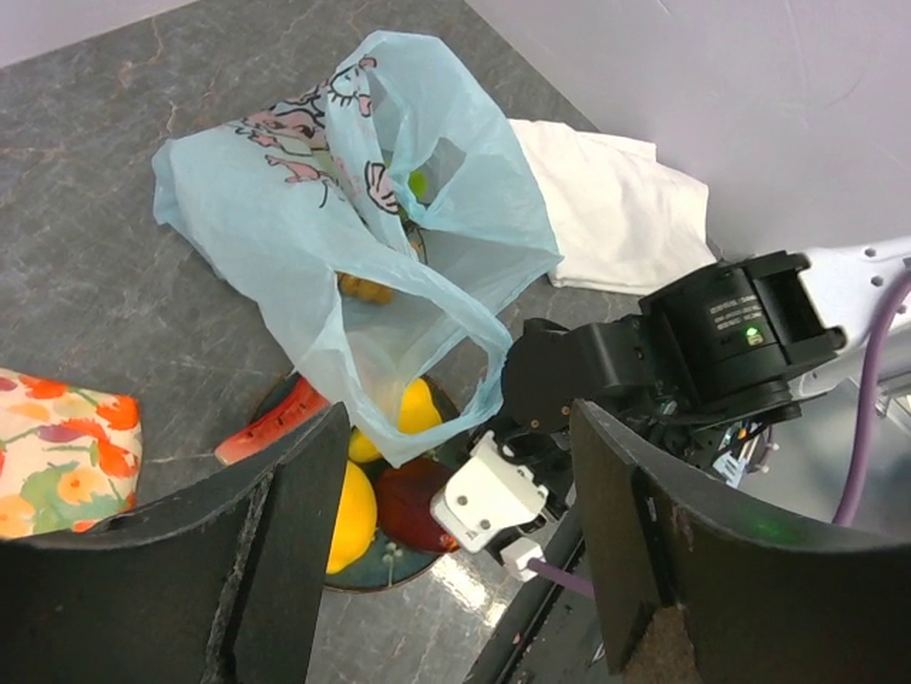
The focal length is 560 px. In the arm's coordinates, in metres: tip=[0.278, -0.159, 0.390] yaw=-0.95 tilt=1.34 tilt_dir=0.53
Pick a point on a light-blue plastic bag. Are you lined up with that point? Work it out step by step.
Light-blue plastic bag: pixel (289, 193)
Going straight down, the gripper lands at: (307, 546)
Offset right in the picture ≈ -0.057 m
Offset up in the picture ≈ 0.216 m
Picture right, in the arm's axes = (cos(yaw), sin(yaw)) = (cos(-0.95), sin(-0.95)) = (0.582, -0.813)
Picture up, in the arm's axes = (-sin(yaw), cos(yaw)) = (0.813, 0.582)
Move = offset right · picture right + offset up · picture up = -0.057 · (0.582, -0.813) + 0.216 · (0.813, 0.582) = (0.142, 0.172) m
Target = tip + move = (0.278, -0.159) + (0.142, 0.172) = (0.420, 0.013) m
Length of the move = √(0.142² + 0.172²) = 0.223 m
Lined up (within 0.02 m)? 0.223 ≥ 0.02, so no
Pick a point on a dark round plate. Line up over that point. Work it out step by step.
Dark round plate: pixel (367, 573)
Going straight down, the gripper lands at: (307, 546)
Offset right in the picture ≈ 0.050 m
Offset up in the picture ≈ -0.022 m
Picture right, in the arm's axes = (cos(yaw), sin(yaw)) = (cos(-0.95), sin(-0.95)) = (0.582, -0.813)
Picture up, in the arm's axes = (-sin(yaw), cos(yaw)) = (0.813, 0.582)
Move = offset right · picture right + offset up · picture up = 0.050 · (0.582, -0.813) + (-0.022) · (0.813, 0.582) = (0.011, -0.053) m
Target = tip + move = (0.278, -0.159) + (0.011, -0.053) = (0.289, -0.212) m
Length of the move = √(0.011² + (-0.053)²) = 0.054 m
Already lined up (within 0.02 m)? 0.054 ≥ 0.02, so no
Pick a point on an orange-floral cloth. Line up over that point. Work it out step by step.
Orange-floral cloth: pixel (71, 441)
Going straight down, the gripper lands at: (307, 546)
Offset right in the picture ≈ -0.180 m
Offset up in the picture ≈ 0.061 m
Picture right, in the arm's axes = (cos(yaw), sin(yaw)) = (cos(-0.95), sin(-0.95)) = (0.582, -0.813)
Picture up, in the arm's axes = (-sin(yaw), cos(yaw)) = (0.813, 0.582)
Move = offset right · picture right + offset up · picture up = -0.180 · (0.582, -0.813) + 0.061 · (0.813, 0.582) = (-0.055, 0.182) m
Target = tip + move = (0.278, -0.159) + (-0.055, 0.182) = (0.223, 0.023) m
Length of the move = √((-0.055)² + 0.182²) = 0.190 m
Already lined up (within 0.02 m)? 0.190 ≥ 0.02, so no
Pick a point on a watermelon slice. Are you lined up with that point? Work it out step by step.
Watermelon slice: pixel (305, 402)
Going straight down, the gripper lands at: (307, 546)
Offset right in the picture ≈ -0.020 m
Offset up in the picture ≈ 0.109 m
Picture right, in the arm's axes = (cos(yaw), sin(yaw)) = (cos(-0.95), sin(-0.95)) = (0.582, -0.813)
Picture up, in the arm's axes = (-sin(yaw), cos(yaw)) = (0.813, 0.582)
Move = offset right · picture right + offset up · picture up = -0.020 · (0.582, -0.813) + 0.109 · (0.813, 0.582) = (0.077, 0.080) m
Target = tip + move = (0.278, -0.159) + (0.077, 0.080) = (0.355, -0.079) m
Length of the move = √(0.077² + 0.080²) = 0.111 m
Lined up (within 0.02 m)? 0.111 ≥ 0.02, so no
